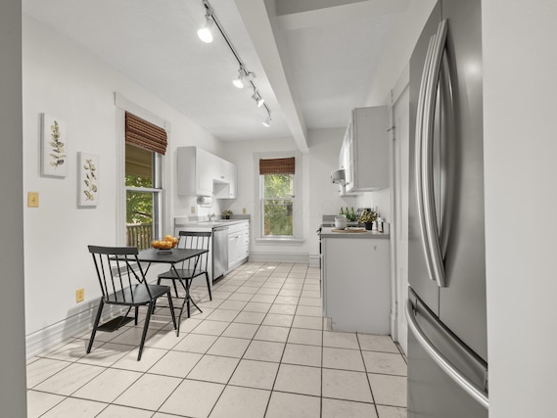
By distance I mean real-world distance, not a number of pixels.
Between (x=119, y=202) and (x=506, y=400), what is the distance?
3.45 meters

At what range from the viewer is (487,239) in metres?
0.47

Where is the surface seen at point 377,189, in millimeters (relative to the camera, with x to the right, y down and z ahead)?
(1072, -214, 3007)

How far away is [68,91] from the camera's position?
2.44m

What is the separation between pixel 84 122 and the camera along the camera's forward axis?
261 cm

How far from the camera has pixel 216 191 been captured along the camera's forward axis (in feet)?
18.6

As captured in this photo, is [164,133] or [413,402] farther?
[164,133]

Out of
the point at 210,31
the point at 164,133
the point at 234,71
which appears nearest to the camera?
the point at 210,31

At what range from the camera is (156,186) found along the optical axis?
154 inches

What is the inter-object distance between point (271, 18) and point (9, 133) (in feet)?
5.92

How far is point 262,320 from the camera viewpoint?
286cm

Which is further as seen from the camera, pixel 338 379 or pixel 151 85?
pixel 151 85

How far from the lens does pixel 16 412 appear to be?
433 mm

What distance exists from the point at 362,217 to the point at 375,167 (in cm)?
71

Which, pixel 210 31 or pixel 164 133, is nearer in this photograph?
pixel 210 31

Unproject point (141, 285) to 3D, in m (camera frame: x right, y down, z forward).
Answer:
(-1.38, 0.76, 2.68)

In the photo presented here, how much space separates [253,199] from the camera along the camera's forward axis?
6.09 meters

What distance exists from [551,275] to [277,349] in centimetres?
225

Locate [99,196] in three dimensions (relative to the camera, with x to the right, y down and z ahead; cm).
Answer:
(-188, -13, 279)

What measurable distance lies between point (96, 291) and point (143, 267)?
26.4 inches

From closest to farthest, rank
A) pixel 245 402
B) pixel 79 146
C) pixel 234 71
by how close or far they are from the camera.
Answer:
pixel 245 402 < pixel 79 146 < pixel 234 71

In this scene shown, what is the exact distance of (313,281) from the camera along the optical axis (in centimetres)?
444

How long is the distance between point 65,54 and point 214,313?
2.92m
